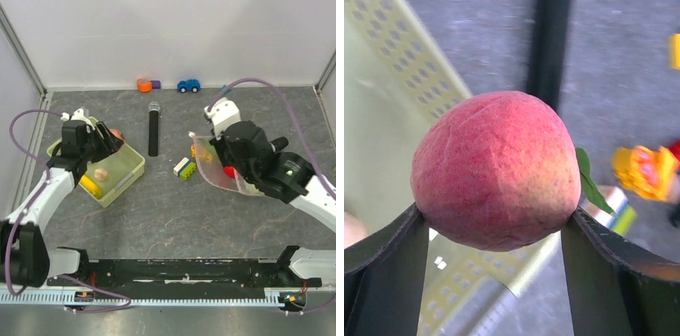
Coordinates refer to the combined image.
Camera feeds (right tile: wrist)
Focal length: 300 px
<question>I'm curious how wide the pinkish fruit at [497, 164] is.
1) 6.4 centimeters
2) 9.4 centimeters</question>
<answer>1</answer>
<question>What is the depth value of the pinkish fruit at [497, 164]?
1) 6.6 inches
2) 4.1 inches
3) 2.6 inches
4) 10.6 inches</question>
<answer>2</answer>
